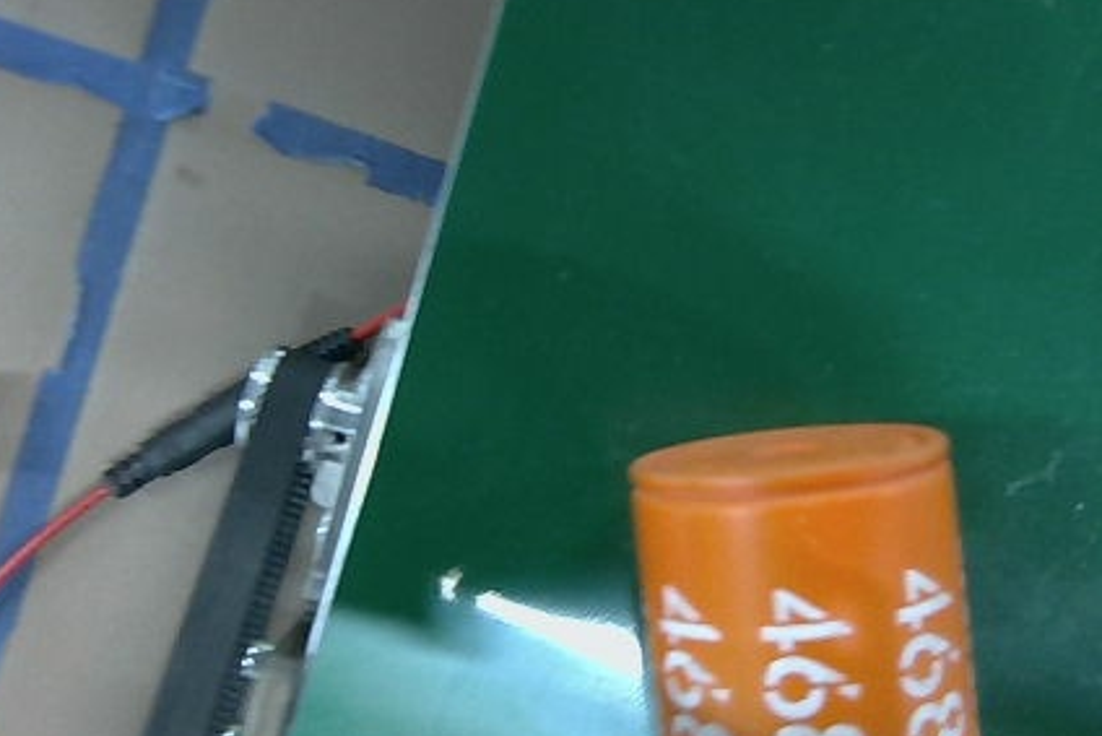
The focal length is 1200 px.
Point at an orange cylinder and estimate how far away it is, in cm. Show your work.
Location: (817, 721)
Opposite edges: (659, 727), (974, 695)
Span in the image = √((974 − 659)² + (727 − 695)²) = 317 px
Actual span ≈ 4.3 cm
Depth = focal length × actual span ÷ span in the image = 1200 × 4.3 ÷ 317 = 16.3 cm
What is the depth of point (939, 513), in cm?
16.2
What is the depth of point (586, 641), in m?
0.187
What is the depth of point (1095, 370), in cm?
19.3
